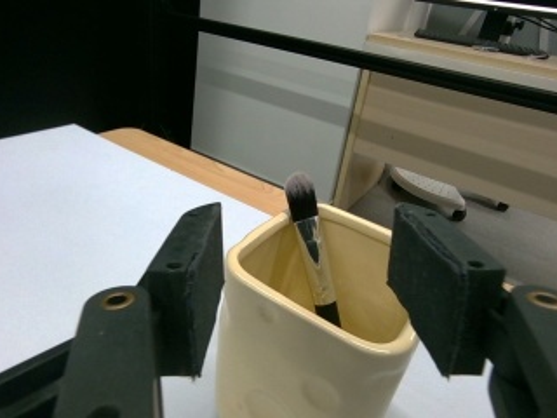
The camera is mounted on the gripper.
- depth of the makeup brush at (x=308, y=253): 19.4 cm.
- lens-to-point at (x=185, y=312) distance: 7.1 cm.
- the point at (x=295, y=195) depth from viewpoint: 18.9 cm.
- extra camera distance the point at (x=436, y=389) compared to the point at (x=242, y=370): 7.6 cm.
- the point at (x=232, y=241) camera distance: 35.3 cm.
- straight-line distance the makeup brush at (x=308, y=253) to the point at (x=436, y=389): 13.5 cm.
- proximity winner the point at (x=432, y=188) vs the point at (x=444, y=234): The point at (x=444, y=234).
